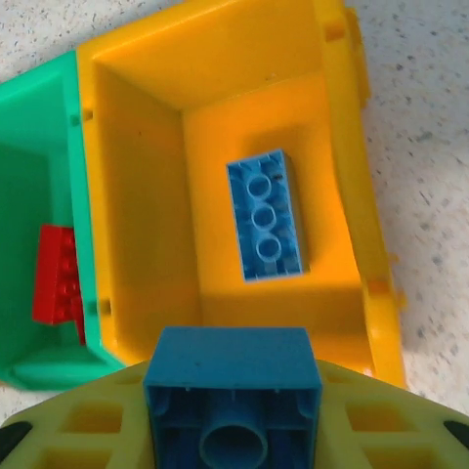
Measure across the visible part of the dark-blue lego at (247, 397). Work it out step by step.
Actual size ≈ 2.9 cm
Opposite edges: (146, 397), (320, 397)
Apparent size = 320 − 146 = 174 px
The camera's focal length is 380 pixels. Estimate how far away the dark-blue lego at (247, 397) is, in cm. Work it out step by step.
Depth = focal length × actual size ÷ apparent size = 380 × 2.9 ÷ 174 = 6.3 cm
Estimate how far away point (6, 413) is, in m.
0.315
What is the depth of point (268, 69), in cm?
20.2
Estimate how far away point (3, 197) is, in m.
0.254
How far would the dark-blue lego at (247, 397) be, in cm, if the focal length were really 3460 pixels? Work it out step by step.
Depth = focal length × actual size ÷ apparent size = 3460 × 2.9 ÷ 174 = 57.7 cm
